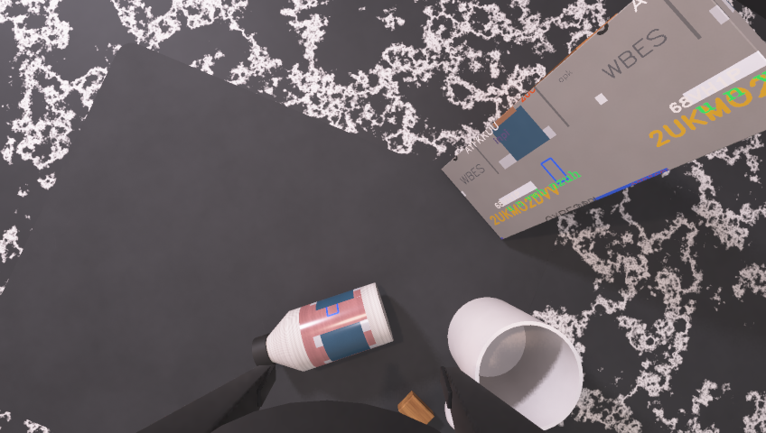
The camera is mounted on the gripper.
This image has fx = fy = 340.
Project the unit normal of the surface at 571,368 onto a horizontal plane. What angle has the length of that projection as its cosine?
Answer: 0°
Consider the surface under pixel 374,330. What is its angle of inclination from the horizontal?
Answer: 15°
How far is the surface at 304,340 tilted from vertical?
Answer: 82°
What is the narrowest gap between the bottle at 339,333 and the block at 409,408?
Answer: 2.6 inches
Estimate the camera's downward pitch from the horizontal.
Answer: 87°
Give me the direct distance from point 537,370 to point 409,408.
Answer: 5.2 inches
